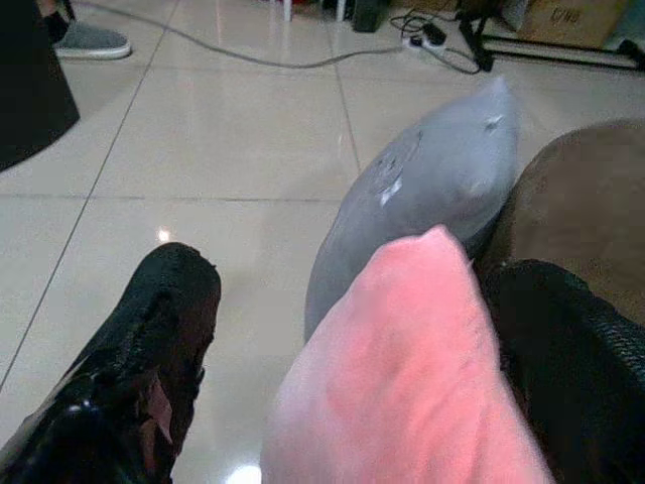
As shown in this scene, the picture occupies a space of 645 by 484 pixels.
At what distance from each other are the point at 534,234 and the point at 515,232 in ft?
0.071

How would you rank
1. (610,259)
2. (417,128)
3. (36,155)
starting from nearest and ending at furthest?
(610,259) < (417,128) < (36,155)

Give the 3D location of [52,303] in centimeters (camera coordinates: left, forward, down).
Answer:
(44.5, 66.9, 10.4)

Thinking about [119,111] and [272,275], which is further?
[119,111]

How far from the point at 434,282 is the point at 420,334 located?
0.043 metres

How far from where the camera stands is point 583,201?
12.79 inches

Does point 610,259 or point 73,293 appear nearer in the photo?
point 610,259

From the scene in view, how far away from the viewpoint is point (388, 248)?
0.332 meters

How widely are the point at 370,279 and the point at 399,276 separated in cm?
2.7

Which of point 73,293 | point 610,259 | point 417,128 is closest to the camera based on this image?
point 610,259

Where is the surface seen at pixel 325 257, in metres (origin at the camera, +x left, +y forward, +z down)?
(0.000, 0.533, 0.024)

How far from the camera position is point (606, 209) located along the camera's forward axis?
0.311 metres

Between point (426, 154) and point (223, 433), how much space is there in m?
0.443

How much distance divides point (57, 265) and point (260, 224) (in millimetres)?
363

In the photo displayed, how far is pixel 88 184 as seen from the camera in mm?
854

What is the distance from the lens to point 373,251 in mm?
424

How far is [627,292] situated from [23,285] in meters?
0.816

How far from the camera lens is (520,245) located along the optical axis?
327 millimetres

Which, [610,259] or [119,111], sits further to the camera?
[119,111]

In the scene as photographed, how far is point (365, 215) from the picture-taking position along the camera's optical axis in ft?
1.448

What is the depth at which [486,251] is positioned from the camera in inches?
15.19

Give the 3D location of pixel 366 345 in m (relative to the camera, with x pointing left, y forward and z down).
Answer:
(-0.029, 0.293, 0.076)

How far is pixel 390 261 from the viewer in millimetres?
324
